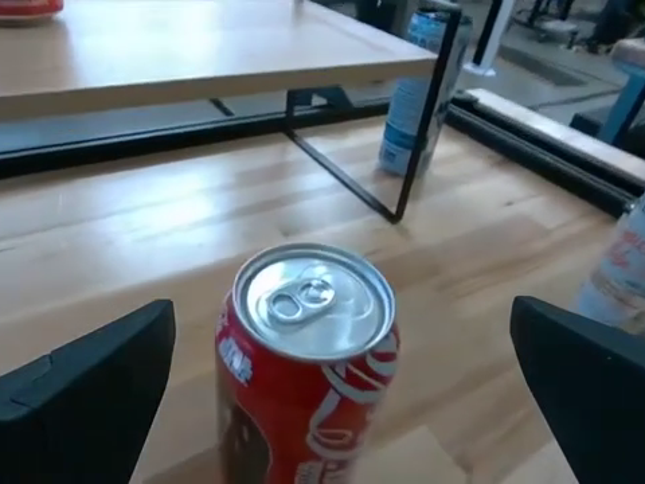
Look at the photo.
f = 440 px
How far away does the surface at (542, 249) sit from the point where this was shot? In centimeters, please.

About 40.6 centimeters.

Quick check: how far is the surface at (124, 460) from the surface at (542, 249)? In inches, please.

Approximately 16.0 inches.

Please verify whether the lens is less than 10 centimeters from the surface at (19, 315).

nope

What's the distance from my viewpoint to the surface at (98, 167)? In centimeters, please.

I'd say 41.8 centimeters.

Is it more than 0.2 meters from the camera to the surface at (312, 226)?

yep

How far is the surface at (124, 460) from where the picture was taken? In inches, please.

3.2 inches or so.

